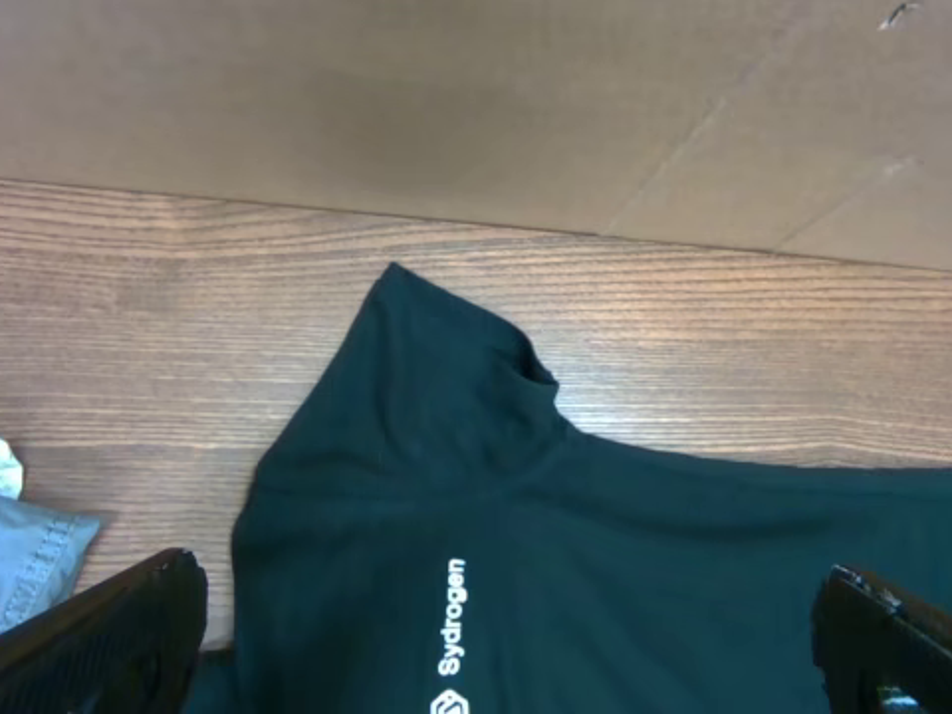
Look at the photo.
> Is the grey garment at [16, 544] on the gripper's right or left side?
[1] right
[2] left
2
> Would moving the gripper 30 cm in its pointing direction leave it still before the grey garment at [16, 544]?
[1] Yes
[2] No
2
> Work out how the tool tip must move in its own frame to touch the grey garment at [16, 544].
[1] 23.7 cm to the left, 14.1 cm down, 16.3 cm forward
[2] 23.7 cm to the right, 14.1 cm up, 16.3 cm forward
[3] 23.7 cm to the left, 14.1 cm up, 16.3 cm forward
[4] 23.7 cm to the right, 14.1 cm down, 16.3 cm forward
1
